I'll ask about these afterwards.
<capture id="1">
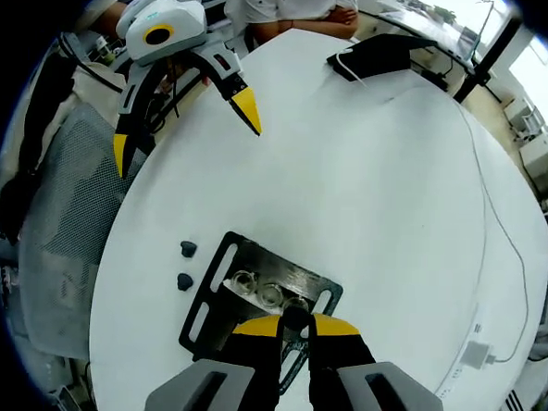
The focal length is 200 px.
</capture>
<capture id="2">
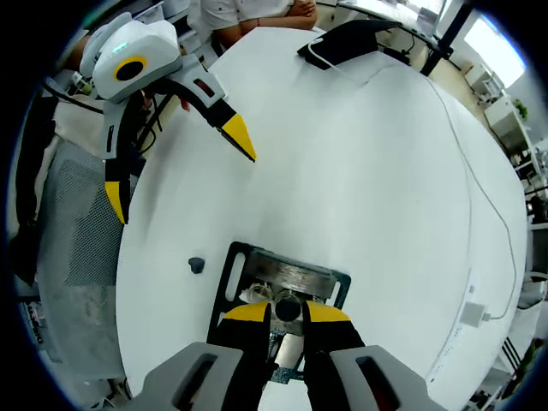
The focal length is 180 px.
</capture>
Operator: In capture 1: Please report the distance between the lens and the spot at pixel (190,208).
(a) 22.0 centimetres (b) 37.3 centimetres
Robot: a
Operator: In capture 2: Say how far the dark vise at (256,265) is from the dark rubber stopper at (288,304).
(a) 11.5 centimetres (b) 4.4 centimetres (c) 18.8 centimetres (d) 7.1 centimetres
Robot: b
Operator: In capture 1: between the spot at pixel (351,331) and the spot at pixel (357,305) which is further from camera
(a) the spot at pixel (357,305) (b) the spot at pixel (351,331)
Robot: a
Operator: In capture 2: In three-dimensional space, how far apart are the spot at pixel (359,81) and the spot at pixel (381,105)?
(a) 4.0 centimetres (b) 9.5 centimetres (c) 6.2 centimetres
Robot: c
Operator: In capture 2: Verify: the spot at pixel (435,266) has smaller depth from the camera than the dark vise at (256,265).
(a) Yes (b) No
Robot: b
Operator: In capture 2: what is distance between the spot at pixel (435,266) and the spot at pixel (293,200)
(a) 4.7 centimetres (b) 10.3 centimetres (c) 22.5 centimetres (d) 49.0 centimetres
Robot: c
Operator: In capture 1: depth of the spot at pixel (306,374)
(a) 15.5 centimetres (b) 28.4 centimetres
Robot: a
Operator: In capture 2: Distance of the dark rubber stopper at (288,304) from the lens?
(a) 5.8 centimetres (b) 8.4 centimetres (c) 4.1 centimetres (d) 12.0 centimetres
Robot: d
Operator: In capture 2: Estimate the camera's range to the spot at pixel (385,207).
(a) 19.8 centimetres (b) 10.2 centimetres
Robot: a
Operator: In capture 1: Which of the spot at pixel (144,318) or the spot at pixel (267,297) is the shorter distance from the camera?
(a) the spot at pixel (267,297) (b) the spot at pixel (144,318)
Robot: a
